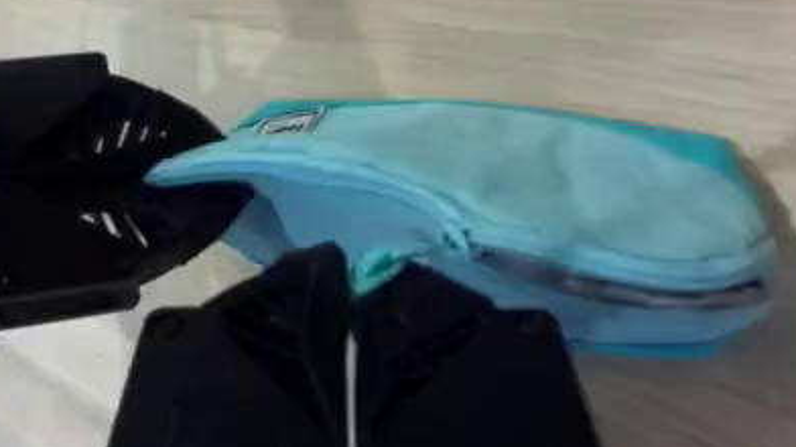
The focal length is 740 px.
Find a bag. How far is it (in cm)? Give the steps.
Position in the image: (589, 216)
Edge pixels: (161, 163), (774, 262)
Apparent size = √((774 − 161)² + (262 − 163)²) = 621 px
Physical size ≈ 19.9 cm
Depth = focal length × physical size ÷ apparent size = 740 × 19.9 ÷ 621 = 23.7 cm
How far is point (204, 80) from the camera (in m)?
0.39
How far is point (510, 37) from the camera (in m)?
0.30
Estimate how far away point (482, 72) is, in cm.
30.5
